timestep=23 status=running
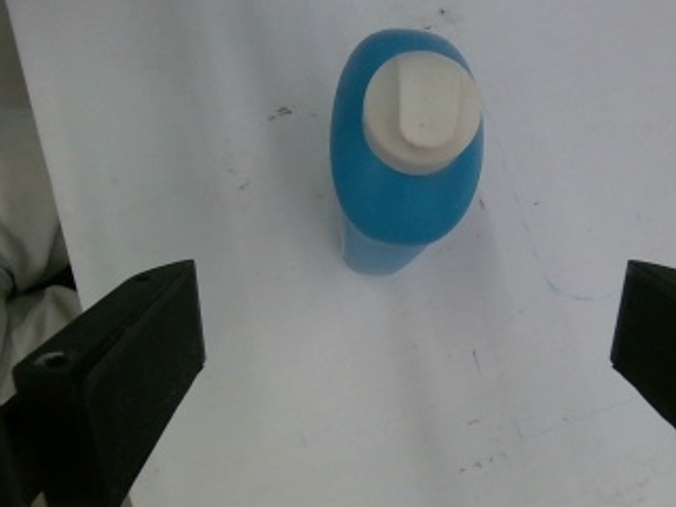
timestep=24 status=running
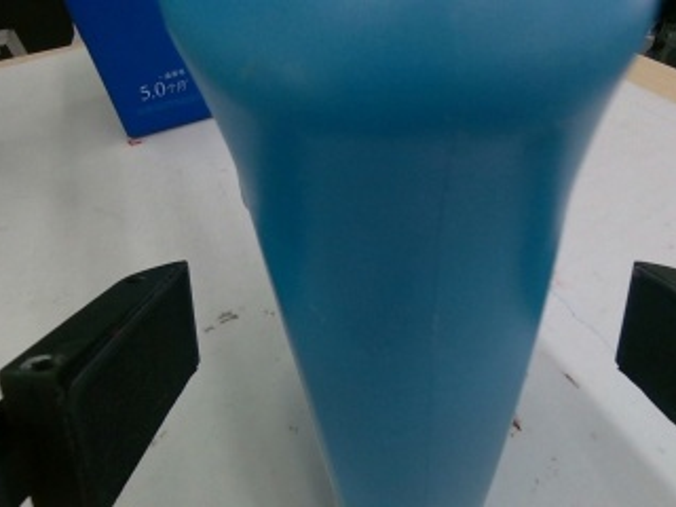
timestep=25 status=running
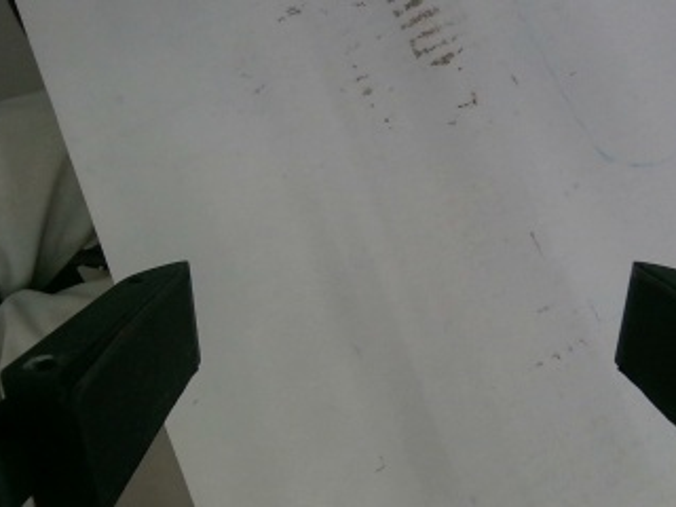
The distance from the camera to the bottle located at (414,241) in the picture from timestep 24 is 4.5 cm.
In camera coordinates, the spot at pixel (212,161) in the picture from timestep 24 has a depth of 30.9 cm.
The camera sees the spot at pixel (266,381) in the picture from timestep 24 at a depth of 19.0 cm.
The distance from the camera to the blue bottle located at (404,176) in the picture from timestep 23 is 13.7 cm.
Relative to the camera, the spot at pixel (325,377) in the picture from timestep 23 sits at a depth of 30.0 cm.
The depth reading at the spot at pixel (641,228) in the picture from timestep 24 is 22.9 cm.
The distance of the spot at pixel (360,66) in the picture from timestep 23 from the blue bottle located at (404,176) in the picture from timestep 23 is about 4.3 cm.
